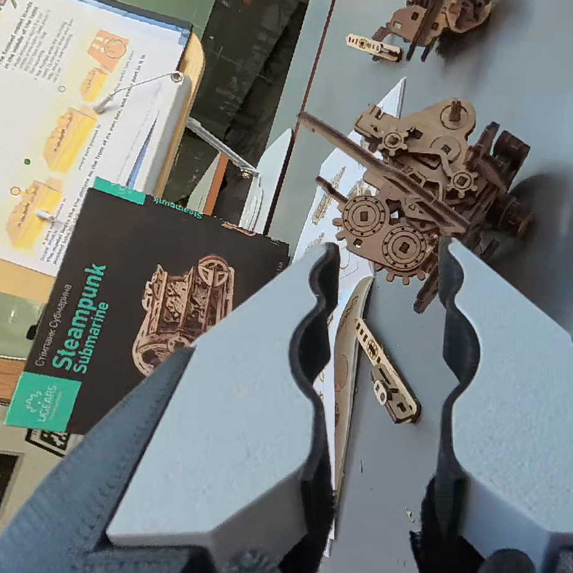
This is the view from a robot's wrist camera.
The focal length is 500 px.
depth diff the surface at [420, 2] - the surface at [10, 558]: 20.0 centimetres
the surface at [112, 155] depth estimate: 58.5 centimetres
the surface at [404, 155] distance to camera: 17.8 centimetres
depth to the surface at [425, 512]: 18.9 centimetres
the surface at [524, 443] observed depth: 6.8 centimetres
